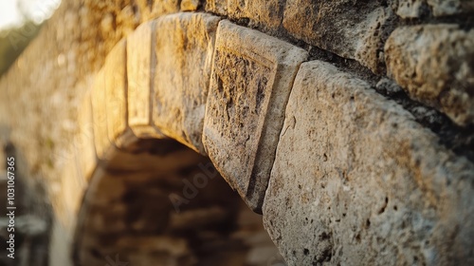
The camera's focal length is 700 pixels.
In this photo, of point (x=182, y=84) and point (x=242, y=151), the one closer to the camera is point (x=242, y=151).
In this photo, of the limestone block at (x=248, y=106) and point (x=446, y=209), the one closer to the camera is point (x=446, y=209).
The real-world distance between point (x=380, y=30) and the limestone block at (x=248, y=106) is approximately 0.40 m.
